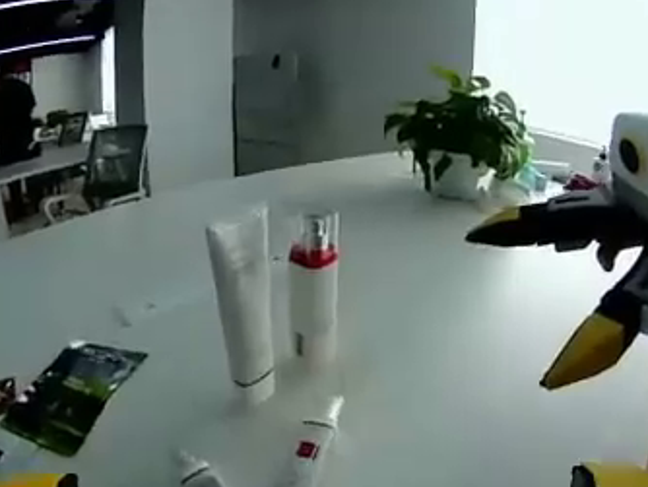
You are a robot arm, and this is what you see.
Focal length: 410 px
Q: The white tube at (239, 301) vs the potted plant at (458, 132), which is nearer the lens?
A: The white tube
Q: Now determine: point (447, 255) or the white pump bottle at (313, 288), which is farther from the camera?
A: Point (447, 255)
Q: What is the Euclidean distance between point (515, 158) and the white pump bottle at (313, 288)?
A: 83.1 cm
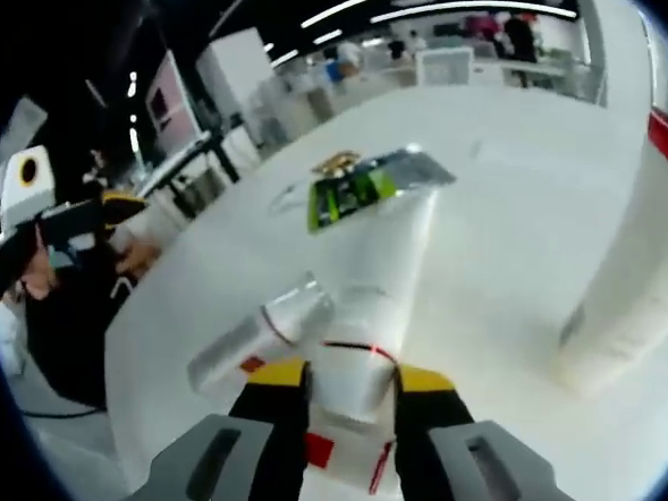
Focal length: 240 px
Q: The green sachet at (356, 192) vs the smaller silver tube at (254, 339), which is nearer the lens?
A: The smaller silver tube
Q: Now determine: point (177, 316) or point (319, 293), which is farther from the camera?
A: Point (177, 316)
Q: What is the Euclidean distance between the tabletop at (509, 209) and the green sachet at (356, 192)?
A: 16.1 cm
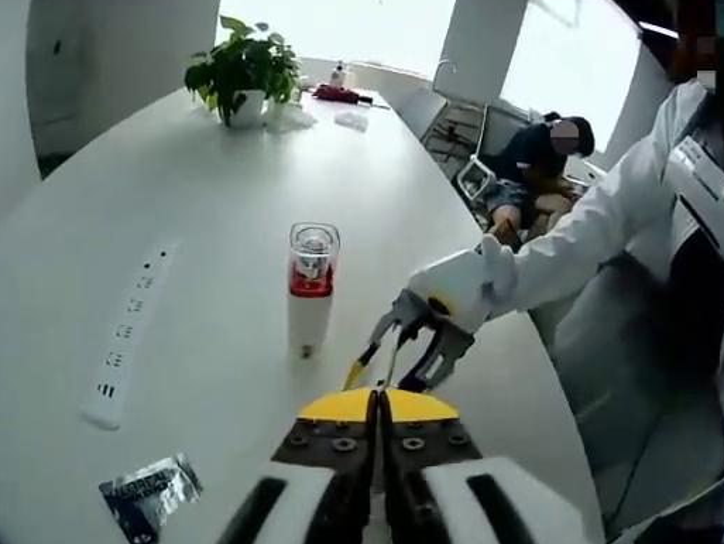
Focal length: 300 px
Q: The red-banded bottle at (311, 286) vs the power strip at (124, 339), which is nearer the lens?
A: The red-banded bottle
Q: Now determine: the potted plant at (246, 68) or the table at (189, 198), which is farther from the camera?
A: The potted plant
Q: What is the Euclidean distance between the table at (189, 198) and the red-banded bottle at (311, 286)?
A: 41.7 cm
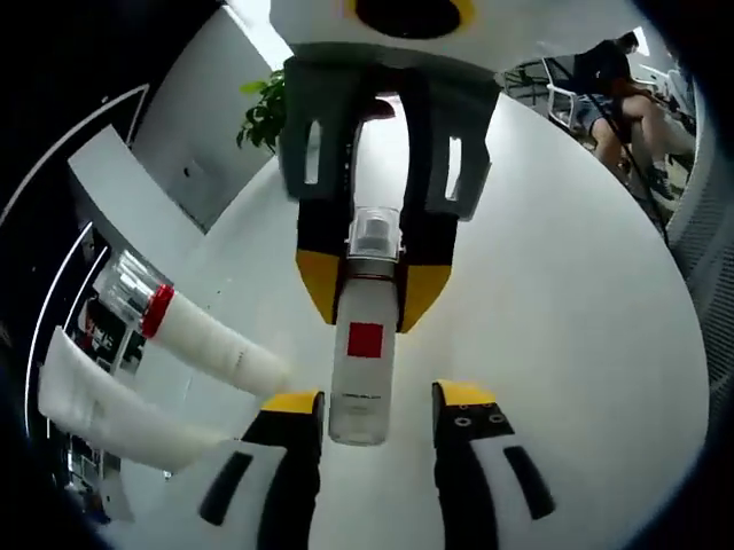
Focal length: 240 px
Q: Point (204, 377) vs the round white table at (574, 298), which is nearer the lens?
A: The round white table at (574, 298)
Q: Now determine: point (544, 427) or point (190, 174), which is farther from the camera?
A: Point (190, 174)
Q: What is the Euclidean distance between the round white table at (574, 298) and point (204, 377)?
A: 40.1 cm
